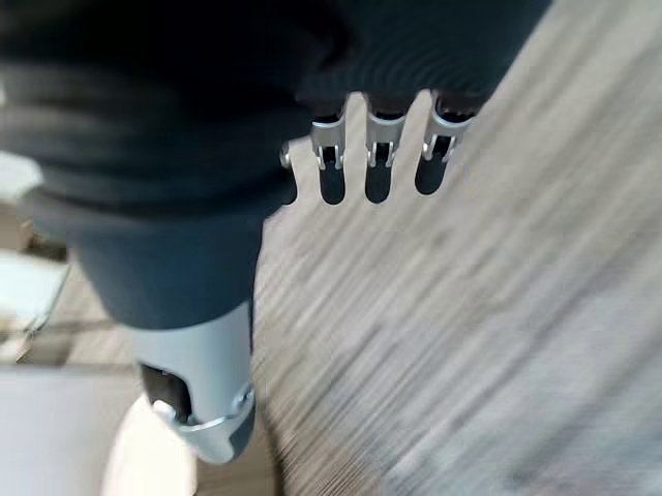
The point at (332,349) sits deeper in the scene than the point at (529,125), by 8.2 inches.
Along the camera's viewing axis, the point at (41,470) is 42.7 inches out.
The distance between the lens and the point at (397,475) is 27.6 inches.
